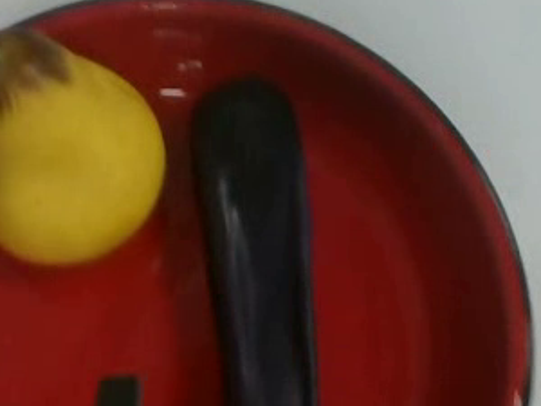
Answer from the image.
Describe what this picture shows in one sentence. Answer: A dark purple eggplant and a round yellow item with a brownish patch are in a red dish on a pale surface.
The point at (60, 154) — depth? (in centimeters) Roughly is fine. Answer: 36
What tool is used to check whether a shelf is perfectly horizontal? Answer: A spirit level
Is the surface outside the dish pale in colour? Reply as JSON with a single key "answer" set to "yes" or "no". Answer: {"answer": "yes"}
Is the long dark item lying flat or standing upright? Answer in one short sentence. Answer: It is lying flat.
